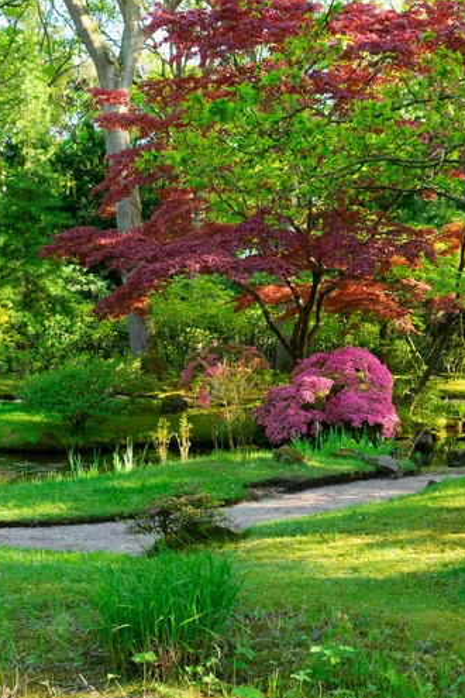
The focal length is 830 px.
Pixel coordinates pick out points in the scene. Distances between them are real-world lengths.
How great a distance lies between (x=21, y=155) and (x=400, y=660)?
1801 centimetres

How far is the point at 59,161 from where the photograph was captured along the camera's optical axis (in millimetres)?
22439

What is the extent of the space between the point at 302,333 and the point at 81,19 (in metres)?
8.68

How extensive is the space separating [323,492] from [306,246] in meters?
3.75

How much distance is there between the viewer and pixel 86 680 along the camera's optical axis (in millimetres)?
3512

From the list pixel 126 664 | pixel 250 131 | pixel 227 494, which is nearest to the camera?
pixel 126 664

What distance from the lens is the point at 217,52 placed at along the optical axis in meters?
12.0

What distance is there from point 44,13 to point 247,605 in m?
31.4

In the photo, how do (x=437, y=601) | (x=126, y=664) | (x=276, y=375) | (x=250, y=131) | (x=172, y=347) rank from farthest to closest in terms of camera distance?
(x=172, y=347)
(x=276, y=375)
(x=250, y=131)
(x=437, y=601)
(x=126, y=664)

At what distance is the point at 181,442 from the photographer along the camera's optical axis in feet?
41.9

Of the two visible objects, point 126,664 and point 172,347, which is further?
point 172,347

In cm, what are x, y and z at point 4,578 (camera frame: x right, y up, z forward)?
(-138, -139, 505)

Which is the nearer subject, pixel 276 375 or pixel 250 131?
pixel 250 131

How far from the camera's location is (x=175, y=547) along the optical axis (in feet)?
21.0

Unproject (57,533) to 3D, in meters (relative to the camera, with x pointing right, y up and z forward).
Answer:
(-1.64, -1.73, 7.80)

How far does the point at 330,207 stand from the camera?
40.7 feet

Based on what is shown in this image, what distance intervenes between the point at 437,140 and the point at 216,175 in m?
1.58

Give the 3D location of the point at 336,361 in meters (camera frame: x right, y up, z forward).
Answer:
(1.50, -0.18, 12.00)

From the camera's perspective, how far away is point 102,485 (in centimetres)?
950

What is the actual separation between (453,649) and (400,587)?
1.05m

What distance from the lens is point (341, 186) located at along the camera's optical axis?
21.8 feet

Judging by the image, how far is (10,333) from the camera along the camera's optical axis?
60.3 ft
